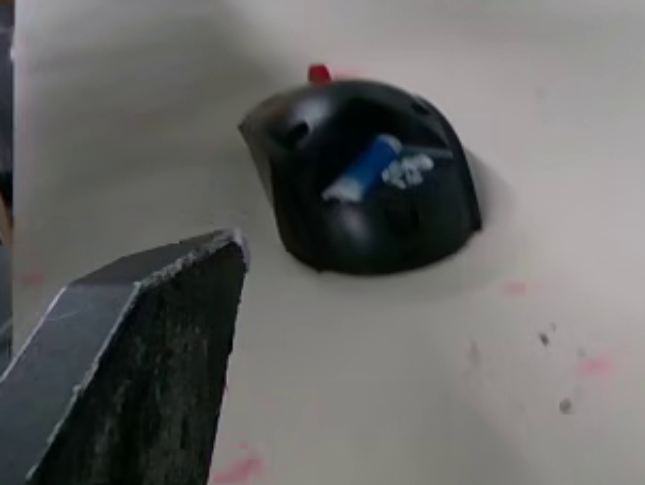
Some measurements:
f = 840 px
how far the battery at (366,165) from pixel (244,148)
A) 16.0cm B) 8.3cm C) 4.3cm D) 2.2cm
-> B) 8.3cm
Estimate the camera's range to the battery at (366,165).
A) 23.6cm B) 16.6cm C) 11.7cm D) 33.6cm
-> A) 23.6cm
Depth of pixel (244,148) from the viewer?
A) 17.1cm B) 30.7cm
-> B) 30.7cm
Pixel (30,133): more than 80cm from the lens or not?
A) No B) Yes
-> A) No
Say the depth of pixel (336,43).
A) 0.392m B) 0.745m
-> A) 0.392m
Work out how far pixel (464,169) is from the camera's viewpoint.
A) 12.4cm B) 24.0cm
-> B) 24.0cm
